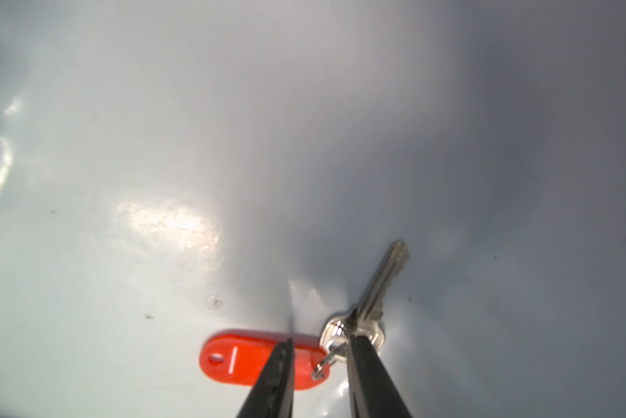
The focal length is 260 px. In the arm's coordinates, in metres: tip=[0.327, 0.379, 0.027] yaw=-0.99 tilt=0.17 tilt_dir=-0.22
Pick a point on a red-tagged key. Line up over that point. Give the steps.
Red-tagged key: pixel (384, 280)
Spot straight below the gripper: (327, 350)
Gap right in the image ≈ 0.021 m
Gap up in the image ≈ 0.026 m
Image right, in the arm's axes = (cos(yaw), sin(yaw)) = (cos(-0.99), sin(-0.99)) = (0.549, -0.836)
Image up, in the arm's axes = (-sin(yaw), cos(yaw)) = (0.836, 0.549)
Move = gap right * image right + gap up * image up = 0.021 * (0.549, -0.836) + 0.026 * (0.836, 0.549) = (0.033, -0.003) m
New position = tip + move = (0.327, 0.379) + (0.033, -0.003) = (0.360, 0.376) m
Length of the move = sqrt(0.033^2 + (-0.003)^2) = 0.033 m
Lined up before moving (within 0.02 m)? 0.033 >= 0.02, so no
